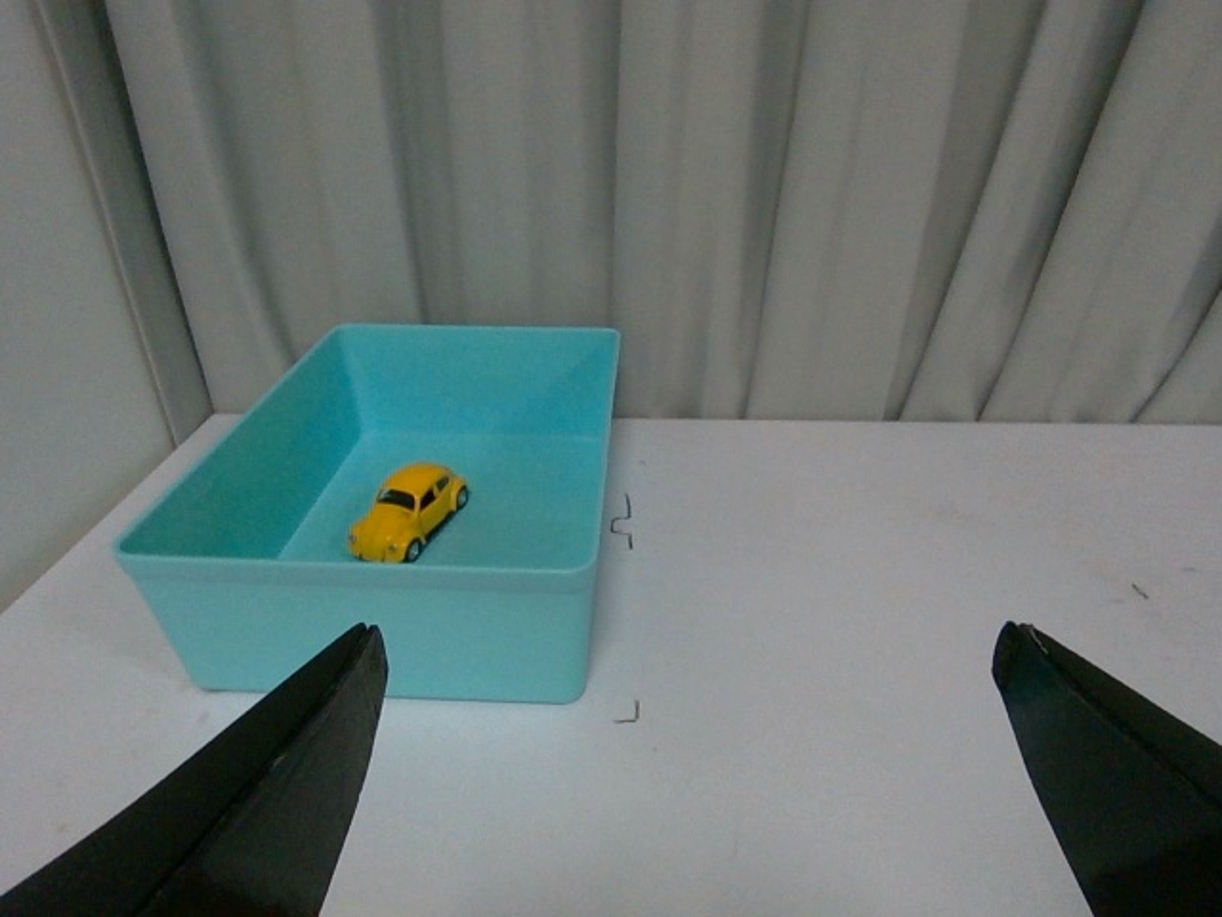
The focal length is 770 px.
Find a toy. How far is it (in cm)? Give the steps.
Position in the image: (422, 495)
Opposite edges: (378, 489), (430, 536)
Apparent span = √((430 − 378)² + (536 − 489)²) = 70 px
Actual span ≈ 4.7 cm
Depth = focal length × actual span / apparent span = 770 × 4.7 / 70 = 51.7 cm
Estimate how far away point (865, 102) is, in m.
0.514
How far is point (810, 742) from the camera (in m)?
0.400
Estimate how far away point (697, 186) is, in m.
0.537
